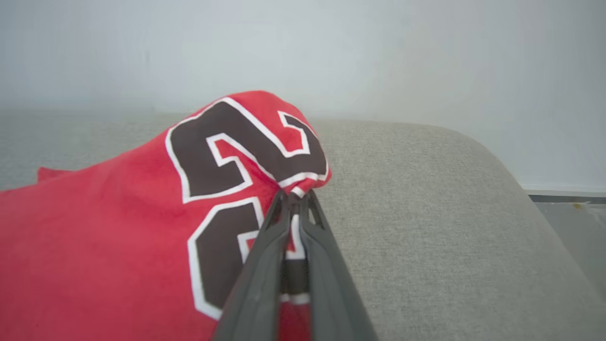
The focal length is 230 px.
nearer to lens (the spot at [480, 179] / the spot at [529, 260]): The spot at [529, 260].
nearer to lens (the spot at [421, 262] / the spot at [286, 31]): The spot at [421, 262].
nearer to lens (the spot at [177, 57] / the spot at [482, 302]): The spot at [482, 302].
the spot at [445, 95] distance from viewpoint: 0.384 m.
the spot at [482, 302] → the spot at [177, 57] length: 0.452 m.
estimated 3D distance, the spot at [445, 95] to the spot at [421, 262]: 0.340 m.
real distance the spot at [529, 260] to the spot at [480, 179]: 0.091 m.
